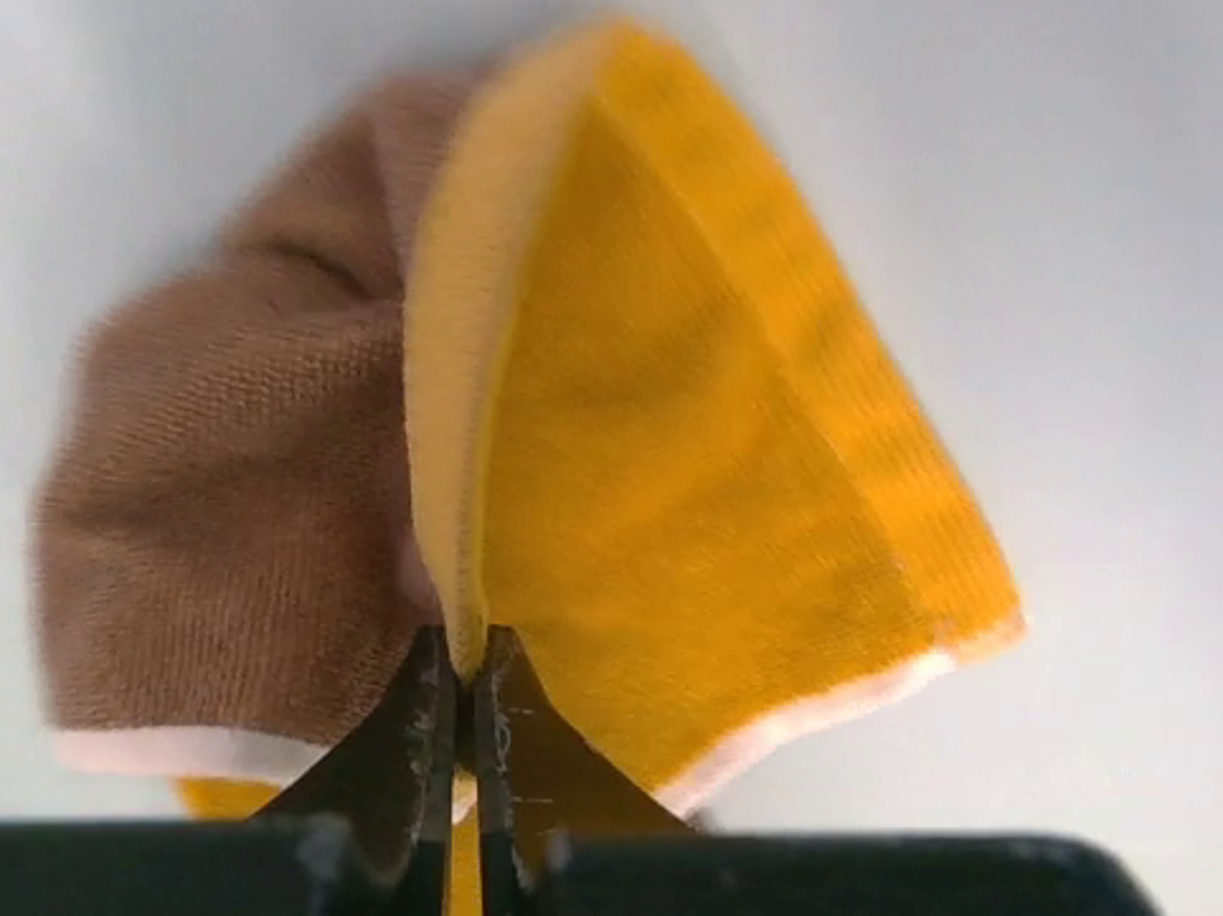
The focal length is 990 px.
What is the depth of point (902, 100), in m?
0.137
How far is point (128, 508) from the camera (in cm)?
15.1
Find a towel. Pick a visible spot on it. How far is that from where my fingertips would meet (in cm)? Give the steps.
Where the fingertips would meet: pixel (468, 648), depth ≈ 14.9 cm
Towel: pixel (536, 331), depth ≈ 16.1 cm
Ahead = object depth − fingertip depth = 16.1 − 14.9 = 1.2 cm
Right of the fingertips ≈ 1.1 cm
Down from the fingertips ≈ -5.0 cm
Straight-line distance = √(ahead² + right² + down²) = √(1.2² + 1.1² + (-5.0)²) = 5.3 cm
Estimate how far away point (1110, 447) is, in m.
0.151
